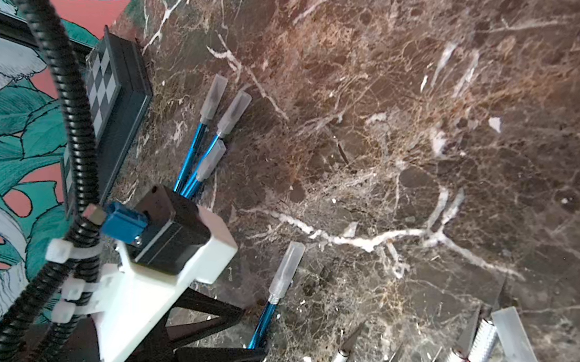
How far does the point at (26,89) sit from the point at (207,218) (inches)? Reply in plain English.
The 3D distance between the point at (207,218) and the point at (26,89) comes to 28.9 in.

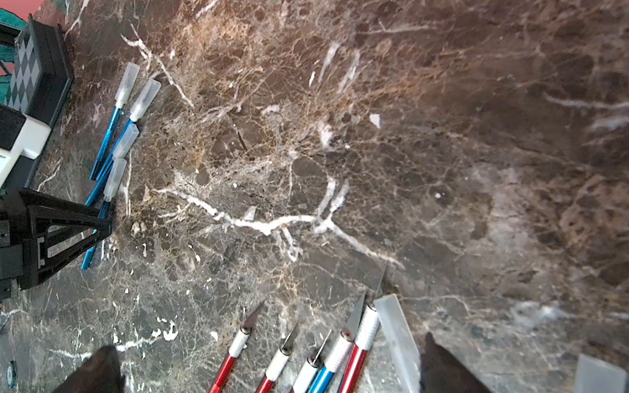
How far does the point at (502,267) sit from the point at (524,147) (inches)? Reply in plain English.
The 3D distance between the point at (524,147) and the point at (502,267) comes to 1.9 in.

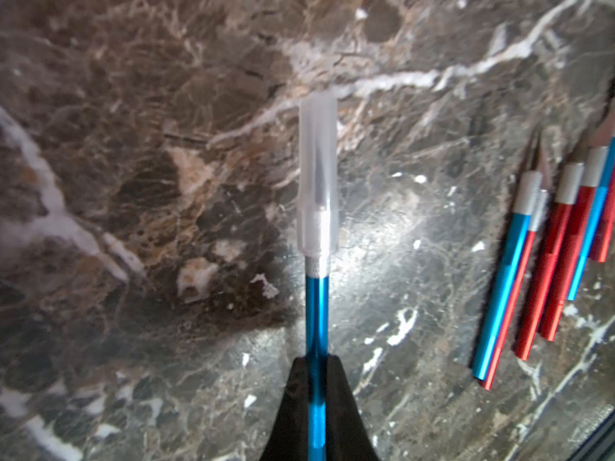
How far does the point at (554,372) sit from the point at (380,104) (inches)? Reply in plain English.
The 3D distance between the point at (380,104) and the point at (554,372) comes to 9.2 in.

